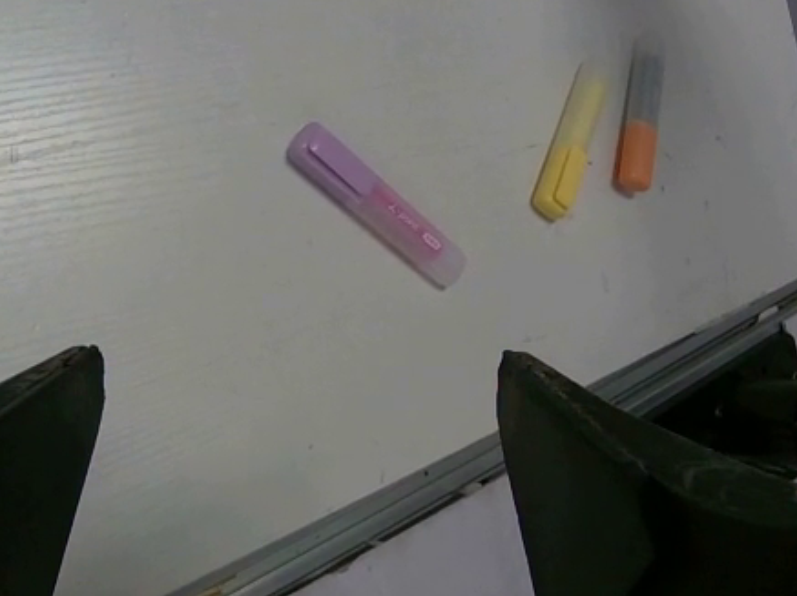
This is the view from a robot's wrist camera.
Suppose a pointer is wrongly resting on the yellow highlighter at [564, 164] instead of the purple highlighter at [318, 152]. To fix it, should it slide right or left in the picture? Answer in JSON.
=> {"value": "left"}
If the purple highlighter at [318, 152] started tipping sideways toward the yellow highlighter at [564, 164], which side of the purple highlighter at [318, 152], right or left as the camera sees it, would need a brace? Answer in JSON.
=> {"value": "right"}
